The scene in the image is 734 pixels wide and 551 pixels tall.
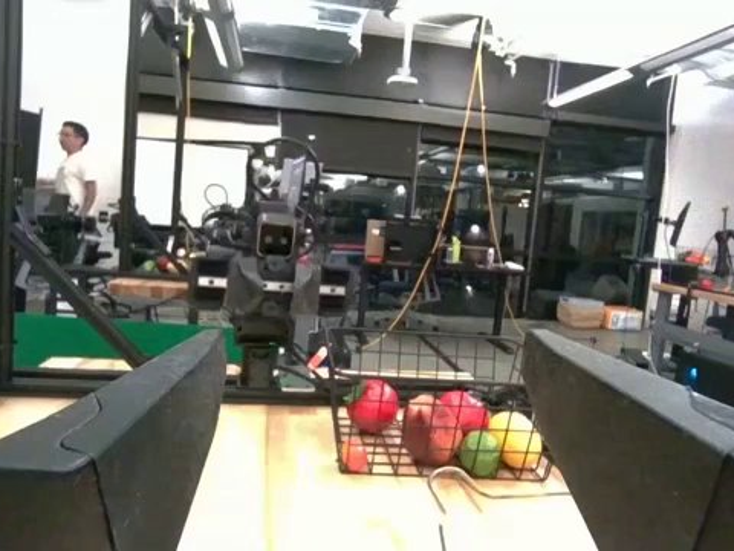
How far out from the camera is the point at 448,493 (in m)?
0.54

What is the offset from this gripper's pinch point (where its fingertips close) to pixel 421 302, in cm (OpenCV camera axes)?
(49.5, 22.9, 457.0)

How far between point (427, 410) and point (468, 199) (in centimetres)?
454.5

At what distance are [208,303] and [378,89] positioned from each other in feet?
14.78

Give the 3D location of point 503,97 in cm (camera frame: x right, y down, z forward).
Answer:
(133.6, -174.9, 491.7)

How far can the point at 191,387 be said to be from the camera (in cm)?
8.2

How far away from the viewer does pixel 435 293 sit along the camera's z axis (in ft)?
15.44

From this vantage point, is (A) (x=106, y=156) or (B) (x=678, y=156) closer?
(A) (x=106, y=156)

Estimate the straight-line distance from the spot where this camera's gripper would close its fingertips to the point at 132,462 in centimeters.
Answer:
5.8

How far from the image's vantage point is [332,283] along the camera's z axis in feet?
1.96

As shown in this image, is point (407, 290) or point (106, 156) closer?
point (106, 156)

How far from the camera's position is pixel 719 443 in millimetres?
65

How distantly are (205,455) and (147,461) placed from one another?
25 mm

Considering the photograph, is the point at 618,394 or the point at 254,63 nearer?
the point at 618,394

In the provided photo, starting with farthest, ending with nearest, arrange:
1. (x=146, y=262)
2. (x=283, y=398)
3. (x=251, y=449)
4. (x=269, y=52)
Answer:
(x=269, y=52), (x=146, y=262), (x=283, y=398), (x=251, y=449)

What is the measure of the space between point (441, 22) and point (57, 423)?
4989 mm

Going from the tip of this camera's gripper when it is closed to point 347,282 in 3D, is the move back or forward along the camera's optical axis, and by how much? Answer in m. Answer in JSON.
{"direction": "forward", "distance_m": 0.496}

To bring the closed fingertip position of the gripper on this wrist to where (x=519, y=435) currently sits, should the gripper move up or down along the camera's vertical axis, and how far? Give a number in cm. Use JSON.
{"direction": "down", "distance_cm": 17.0}

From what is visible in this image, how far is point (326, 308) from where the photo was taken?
0.60 meters

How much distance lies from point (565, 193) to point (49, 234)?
4685mm

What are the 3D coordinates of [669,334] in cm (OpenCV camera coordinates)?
(209.2, 40.7, 354.3)

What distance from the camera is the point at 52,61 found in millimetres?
3487

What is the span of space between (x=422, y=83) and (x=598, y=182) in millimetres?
2075

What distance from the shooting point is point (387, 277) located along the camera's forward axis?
4.37 m

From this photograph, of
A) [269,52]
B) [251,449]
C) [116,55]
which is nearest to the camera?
[251,449]

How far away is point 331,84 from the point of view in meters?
4.63

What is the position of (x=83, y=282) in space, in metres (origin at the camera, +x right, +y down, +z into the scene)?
(-1.037, 0.025, 1.756)
